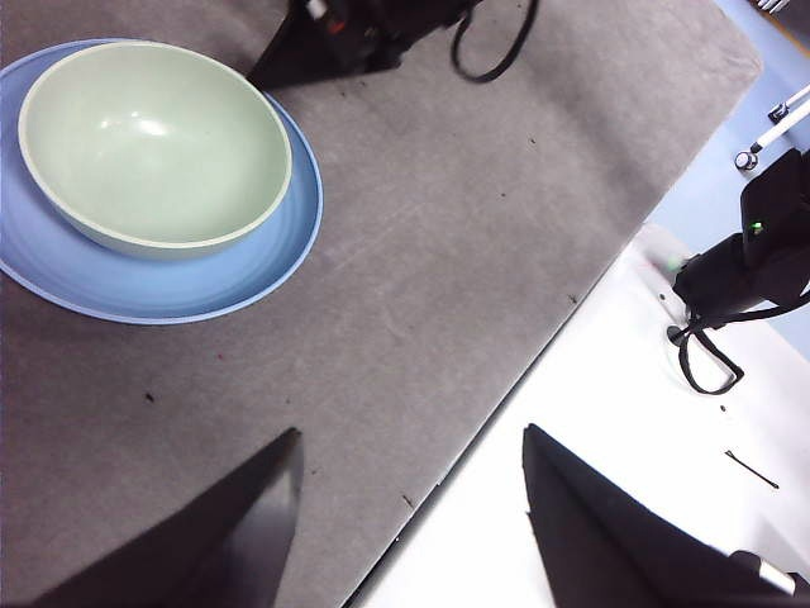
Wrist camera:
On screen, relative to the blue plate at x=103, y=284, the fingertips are lower.
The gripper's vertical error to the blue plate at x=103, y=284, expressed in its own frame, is 3 cm down.
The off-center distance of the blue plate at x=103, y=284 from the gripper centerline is 17 cm left.
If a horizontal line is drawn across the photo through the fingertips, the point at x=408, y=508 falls below it.
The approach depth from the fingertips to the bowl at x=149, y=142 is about 28 cm.
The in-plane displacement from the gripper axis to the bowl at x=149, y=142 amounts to 17 cm left and 4 cm up.
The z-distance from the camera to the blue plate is 31 cm.
